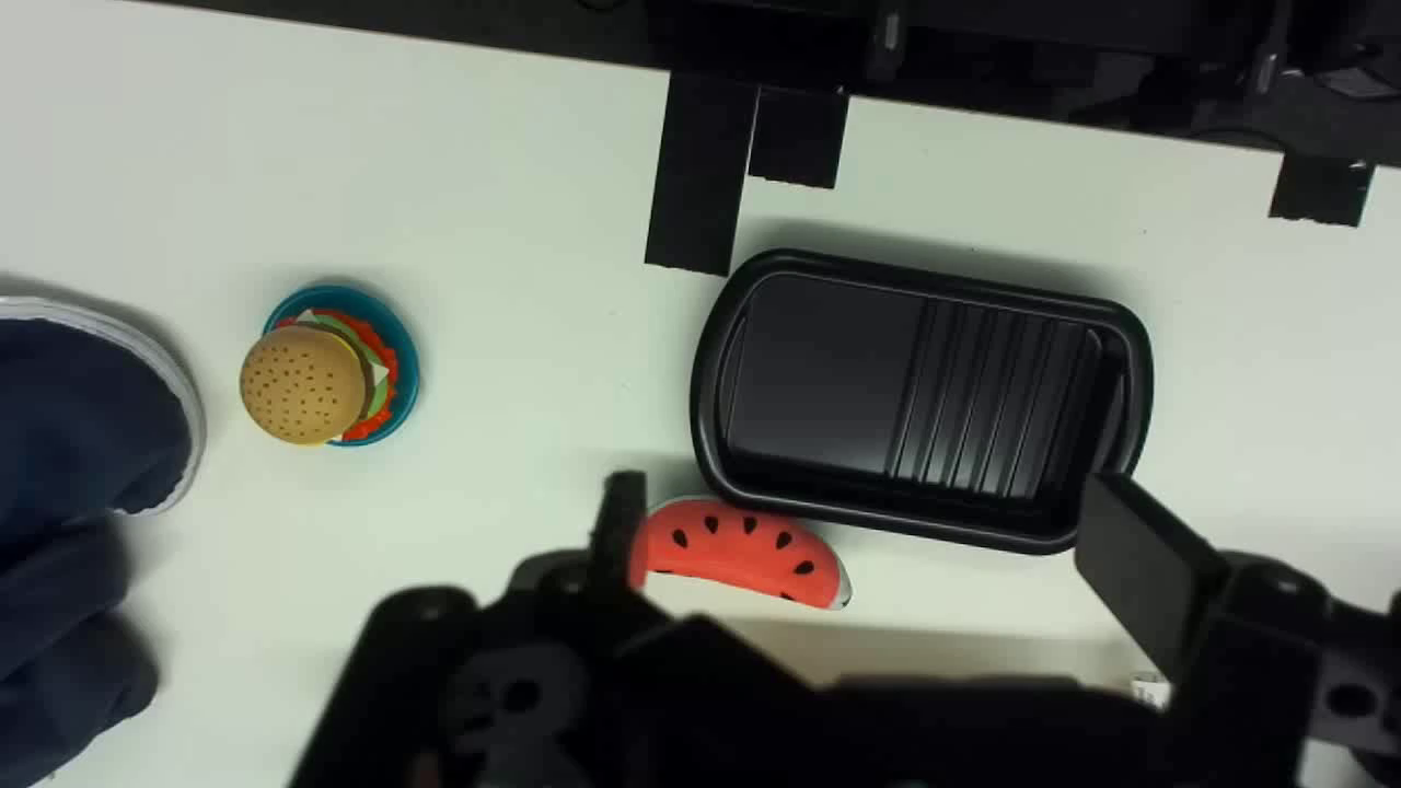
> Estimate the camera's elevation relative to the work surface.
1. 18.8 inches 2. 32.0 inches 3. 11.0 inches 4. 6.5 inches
1. 18.8 inches
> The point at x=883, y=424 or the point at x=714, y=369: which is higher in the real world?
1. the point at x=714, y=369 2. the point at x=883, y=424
1. the point at x=714, y=369
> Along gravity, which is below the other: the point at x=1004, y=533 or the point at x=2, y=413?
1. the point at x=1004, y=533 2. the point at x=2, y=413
1. the point at x=1004, y=533
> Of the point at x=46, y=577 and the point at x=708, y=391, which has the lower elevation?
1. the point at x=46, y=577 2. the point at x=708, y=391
2. the point at x=708, y=391
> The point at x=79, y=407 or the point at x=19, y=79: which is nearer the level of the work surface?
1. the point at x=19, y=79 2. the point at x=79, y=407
1. the point at x=19, y=79
